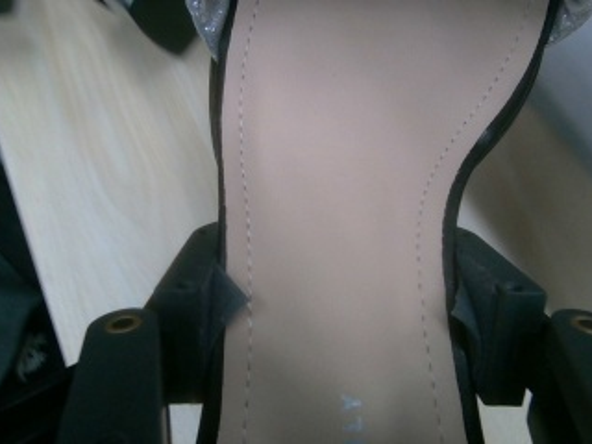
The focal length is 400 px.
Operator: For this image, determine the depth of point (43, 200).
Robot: Approximately 8.8 inches.
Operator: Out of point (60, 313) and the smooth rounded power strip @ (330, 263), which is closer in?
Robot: Not found.
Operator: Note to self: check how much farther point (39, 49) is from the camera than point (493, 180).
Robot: Approximately 2.0 inches.
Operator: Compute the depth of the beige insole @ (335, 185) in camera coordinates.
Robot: Approximately 3.2 inches.
